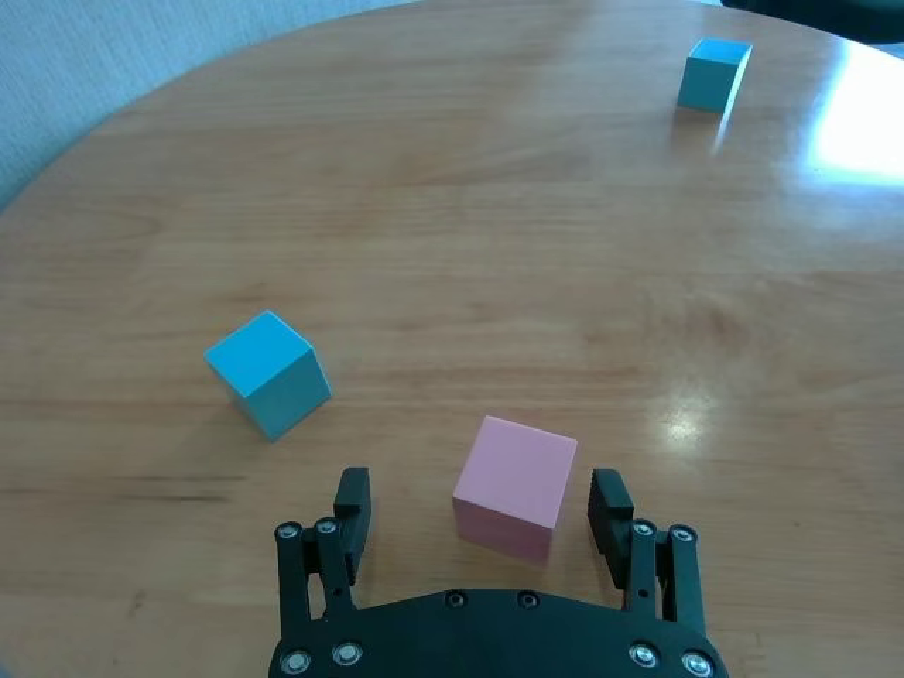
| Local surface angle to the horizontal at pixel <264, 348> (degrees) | 1 |
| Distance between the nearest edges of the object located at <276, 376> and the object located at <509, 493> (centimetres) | 6.9 |
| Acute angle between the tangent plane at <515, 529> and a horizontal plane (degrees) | 90 |
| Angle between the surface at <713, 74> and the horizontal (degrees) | 88 |
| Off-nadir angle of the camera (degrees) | 41 |
